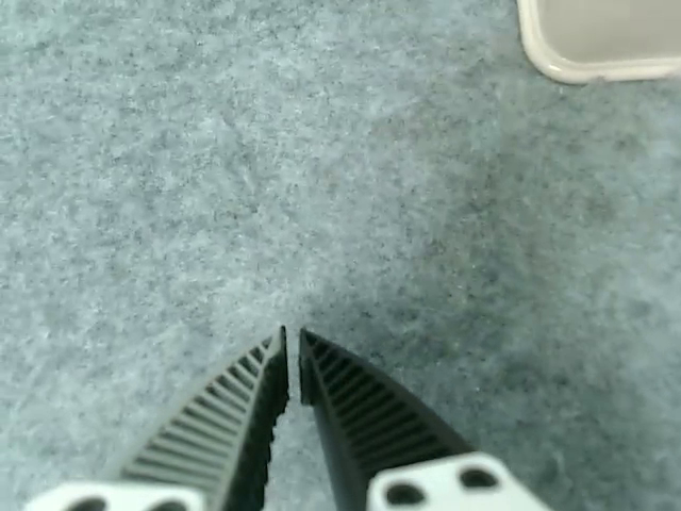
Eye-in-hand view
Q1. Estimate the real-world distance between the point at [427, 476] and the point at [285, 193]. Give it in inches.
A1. 4.1 in.

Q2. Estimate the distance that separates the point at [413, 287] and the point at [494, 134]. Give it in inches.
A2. 2.3 in.

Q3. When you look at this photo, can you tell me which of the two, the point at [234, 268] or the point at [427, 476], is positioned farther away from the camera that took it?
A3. The point at [234, 268].

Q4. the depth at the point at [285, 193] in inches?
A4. 6.1 in.

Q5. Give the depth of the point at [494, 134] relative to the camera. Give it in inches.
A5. 6.1 in.

